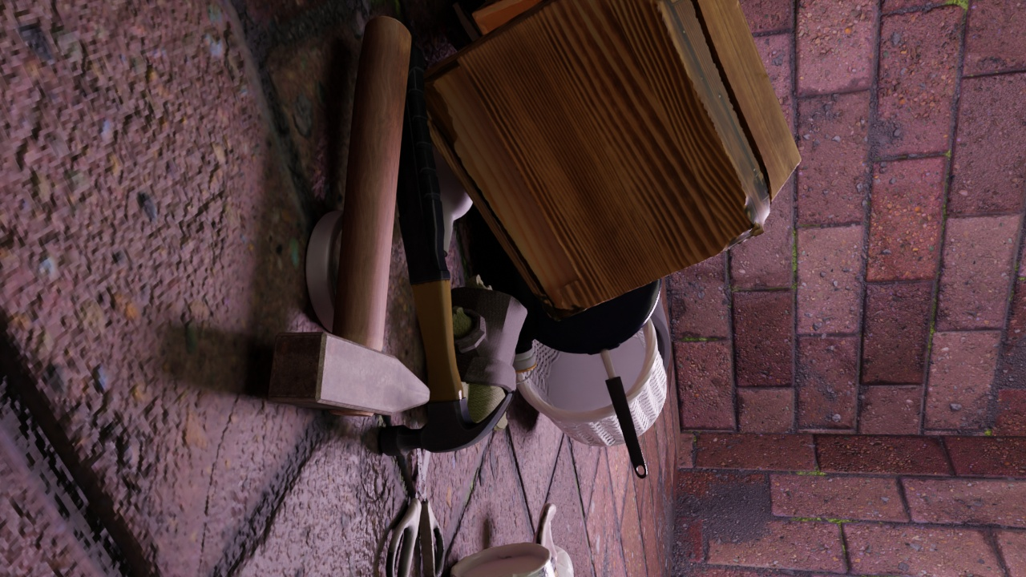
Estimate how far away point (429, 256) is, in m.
0.589
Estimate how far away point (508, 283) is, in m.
0.835
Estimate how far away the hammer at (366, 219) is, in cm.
53.9
